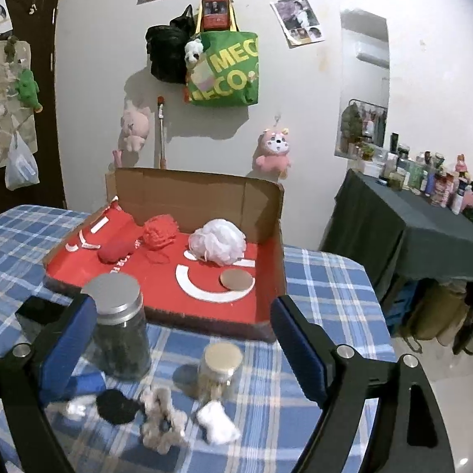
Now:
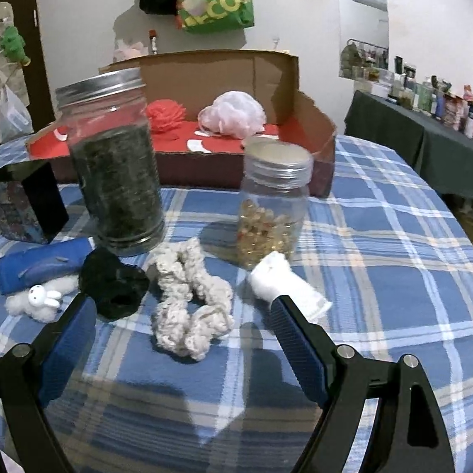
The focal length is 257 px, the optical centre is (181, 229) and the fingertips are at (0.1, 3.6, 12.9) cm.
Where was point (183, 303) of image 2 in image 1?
[158, 424]
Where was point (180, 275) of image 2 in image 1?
[157, 410]
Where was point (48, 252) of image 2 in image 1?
[76, 382]
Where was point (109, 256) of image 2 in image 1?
[117, 394]
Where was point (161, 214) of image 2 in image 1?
[149, 355]
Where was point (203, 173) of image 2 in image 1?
[182, 322]
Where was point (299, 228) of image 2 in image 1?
[240, 376]
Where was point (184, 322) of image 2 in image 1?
[157, 437]
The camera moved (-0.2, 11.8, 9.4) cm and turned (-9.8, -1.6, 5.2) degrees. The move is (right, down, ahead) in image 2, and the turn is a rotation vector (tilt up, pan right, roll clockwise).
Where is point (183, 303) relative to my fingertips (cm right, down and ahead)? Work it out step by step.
Match in image 1: (158, 424)
Lens distortion: too large to triangulate
Depth ≈ 13.5 cm
Right of the camera = (x − centre x) × depth / focal length = (183 − 181) × 13.5 / 257 = 0.1 cm
Down from the camera = (y − centre y) × depth / focal length = (303 − 229) × 13.5 / 257 = 3.9 cm
Offset = (right, down, depth) − fingertips = (0.1, 3.9, 13.5) − (0.1, 3.6, 12.9) = (0.0, 0.3, 0.6) cm
Between the fingers? yes
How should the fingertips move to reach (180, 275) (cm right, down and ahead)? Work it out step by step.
Match in image 1: (157, 410)
Lens distortion: too large to triangulate
Depth ≈ 14.3 cm
Right of the camera = (x − centre x) × depth / focal length = (180 − 181) × 14.3 / 257 = -0.1 cm
Down from the camera = (y − centre y) × depth / focal length = (275 − 229) × 14.3 / 257 = 2.6 cm
Offset = (right, down, depth) − fingertips = (-0.1, 2.6, 14.3) − (0.1, 3.6, 12.9) = (-0.2, -1.0, 1.4) cm
Between the fingers? no
